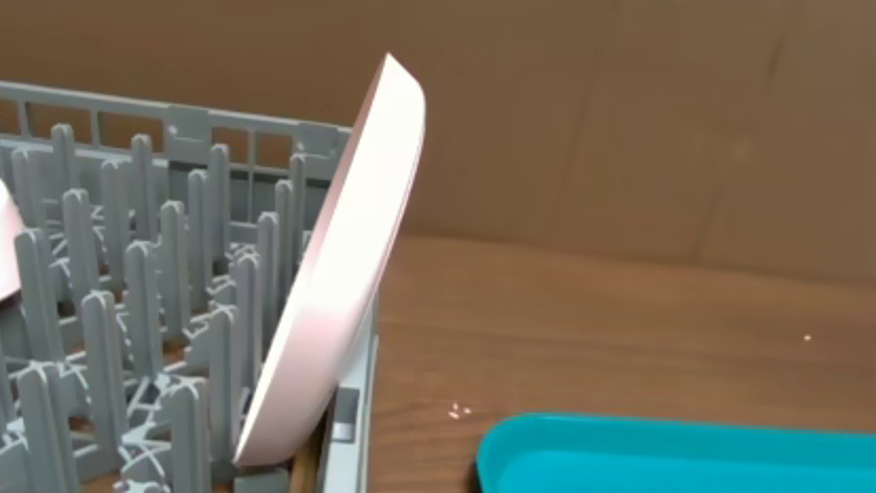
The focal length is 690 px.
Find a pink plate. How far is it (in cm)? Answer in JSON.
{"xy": [341, 267], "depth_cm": 22.7}
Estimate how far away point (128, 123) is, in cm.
52.2
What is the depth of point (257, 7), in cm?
52.0
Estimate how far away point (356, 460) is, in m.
0.20
